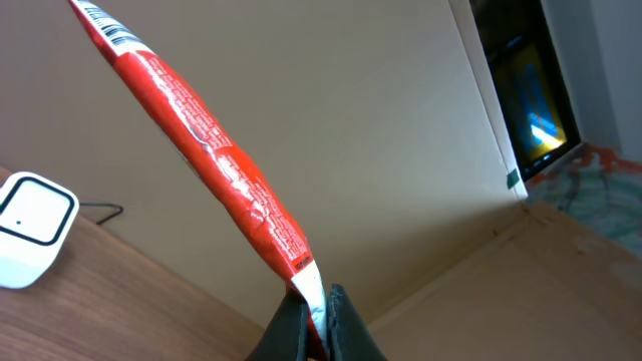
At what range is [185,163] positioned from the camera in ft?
1.895

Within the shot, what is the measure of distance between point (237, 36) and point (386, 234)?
534mm

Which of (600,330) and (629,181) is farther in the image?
(629,181)

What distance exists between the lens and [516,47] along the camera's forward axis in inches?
95.80

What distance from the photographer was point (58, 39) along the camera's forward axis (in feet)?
1.478

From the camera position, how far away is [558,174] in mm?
2233

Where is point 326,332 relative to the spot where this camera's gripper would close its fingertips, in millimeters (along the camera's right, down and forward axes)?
(2, 1, -18)

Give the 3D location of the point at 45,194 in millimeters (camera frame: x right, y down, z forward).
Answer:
(-373, 20, 441)

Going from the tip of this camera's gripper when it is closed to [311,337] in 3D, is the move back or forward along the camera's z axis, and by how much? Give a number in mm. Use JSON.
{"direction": "back", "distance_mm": 19}

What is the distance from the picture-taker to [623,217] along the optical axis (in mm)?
1785

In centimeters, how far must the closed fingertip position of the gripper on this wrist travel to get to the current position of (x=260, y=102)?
50.3

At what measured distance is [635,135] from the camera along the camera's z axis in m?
2.007

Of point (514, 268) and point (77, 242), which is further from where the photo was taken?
point (514, 268)

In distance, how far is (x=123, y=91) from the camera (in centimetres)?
50.0

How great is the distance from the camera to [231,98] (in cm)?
54.4

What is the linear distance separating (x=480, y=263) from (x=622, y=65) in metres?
2.033

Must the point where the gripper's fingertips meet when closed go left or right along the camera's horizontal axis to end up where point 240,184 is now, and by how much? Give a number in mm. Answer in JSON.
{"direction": "left", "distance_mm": 18}

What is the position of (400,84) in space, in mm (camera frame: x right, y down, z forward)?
(154, -177, 605)

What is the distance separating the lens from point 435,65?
1.974ft

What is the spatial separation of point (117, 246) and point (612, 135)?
2.841 m

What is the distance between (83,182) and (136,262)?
17.6 cm

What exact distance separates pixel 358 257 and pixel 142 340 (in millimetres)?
475

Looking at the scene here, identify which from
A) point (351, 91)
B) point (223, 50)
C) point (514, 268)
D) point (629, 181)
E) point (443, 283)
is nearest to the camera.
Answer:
point (223, 50)

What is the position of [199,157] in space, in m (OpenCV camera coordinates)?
(-0.027, -0.005, 0.075)

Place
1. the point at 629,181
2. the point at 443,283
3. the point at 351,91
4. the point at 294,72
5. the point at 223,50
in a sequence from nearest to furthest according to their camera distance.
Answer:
the point at 223,50 < the point at 294,72 < the point at 351,91 < the point at 443,283 < the point at 629,181

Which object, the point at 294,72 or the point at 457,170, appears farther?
the point at 457,170

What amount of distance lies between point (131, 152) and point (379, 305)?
72.0cm
